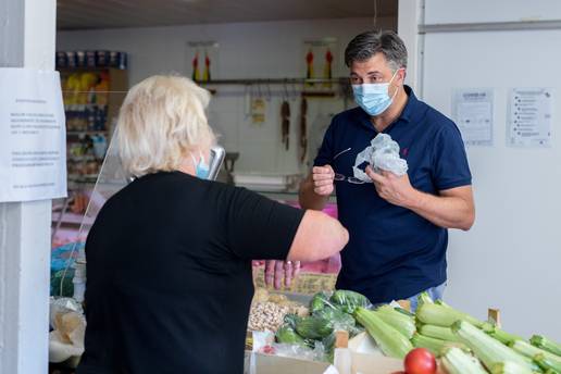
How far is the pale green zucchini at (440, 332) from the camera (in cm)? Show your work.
Edges: (417, 328), (456, 336)
Actual span ≈ 11.2 cm
Span in pixels = sqrt((456 - 417)^2 + (336 - 328)^2) = 40 px
Focal length ≈ 720 px
Depth = focal length * actual span / span in pixels = 720 * 11.2 / 40 = 201.6 cm
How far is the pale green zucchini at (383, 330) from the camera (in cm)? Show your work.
Edges: (355, 310), (406, 355)
Actual span ≈ 19.4 cm
Span in pixels = sqrt((406 - 355)^2 + (355 - 310)^2) = 68 px
Depth = focal length * actual span / span in pixels = 720 * 19.4 / 68 = 205.4 cm
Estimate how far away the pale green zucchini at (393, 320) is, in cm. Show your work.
Edges: (378, 306), (415, 332)
Actual span ≈ 13.1 cm
Span in pixels = sqrt((415 - 378)^2 + (332 - 306)^2) = 45 px
Depth = focal length * actual span / span in pixels = 720 * 13.1 / 45 = 209.6 cm
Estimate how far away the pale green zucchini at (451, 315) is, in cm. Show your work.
Edges: (415, 312), (482, 322)
Actual span ≈ 19.2 cm
Span in pixels = sqrt((482 - 415)^2 + (322 - 312)^2) = 68 px
Depth = focal length * actual span / span in pixels = 720 * 19.2 / 68 = 203.3 cm
